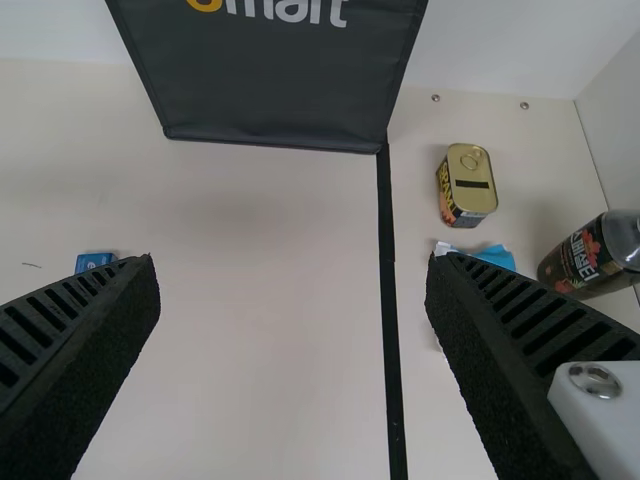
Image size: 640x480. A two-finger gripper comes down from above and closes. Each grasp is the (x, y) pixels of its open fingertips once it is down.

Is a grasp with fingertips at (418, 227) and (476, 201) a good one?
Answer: No

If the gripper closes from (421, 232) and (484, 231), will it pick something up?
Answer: No

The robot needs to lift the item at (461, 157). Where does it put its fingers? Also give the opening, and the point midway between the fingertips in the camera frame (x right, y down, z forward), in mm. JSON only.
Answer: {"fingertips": [[435, 213], [496, 214]], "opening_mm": 80, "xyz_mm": [182, -32, 491]}

